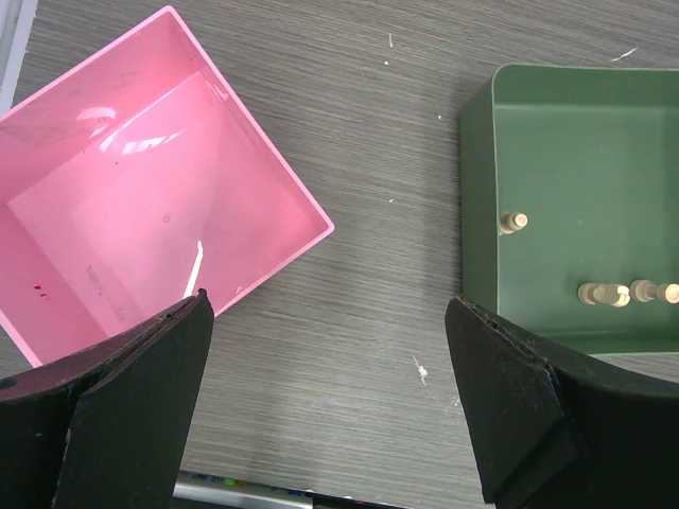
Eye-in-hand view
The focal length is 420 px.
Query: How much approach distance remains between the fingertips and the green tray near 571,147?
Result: about 0.182 metres
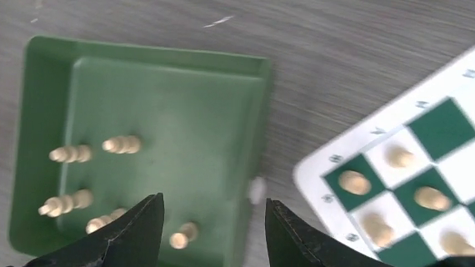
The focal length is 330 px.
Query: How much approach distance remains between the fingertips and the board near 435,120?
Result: about 0.100 metres
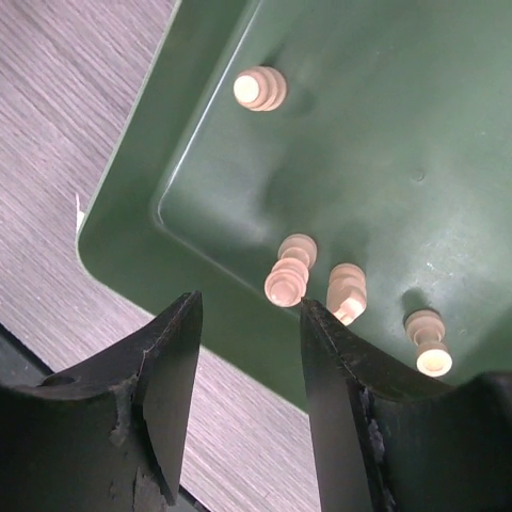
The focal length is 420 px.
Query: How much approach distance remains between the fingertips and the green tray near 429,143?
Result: about 0.061 metres
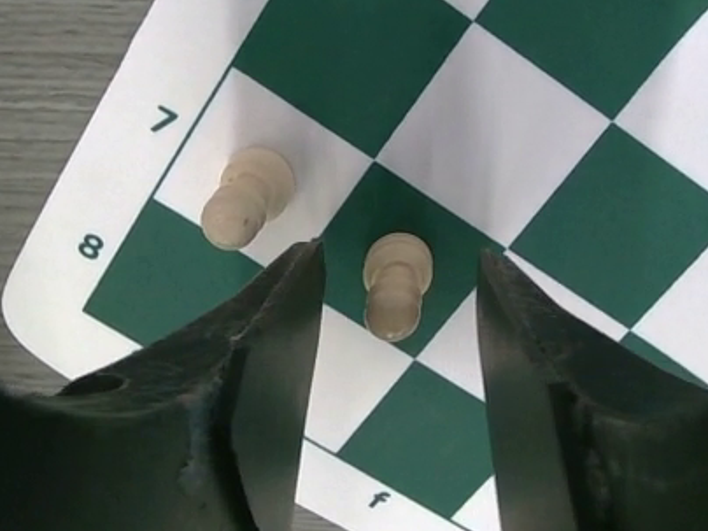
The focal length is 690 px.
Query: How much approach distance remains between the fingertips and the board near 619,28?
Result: about 0.032 metres
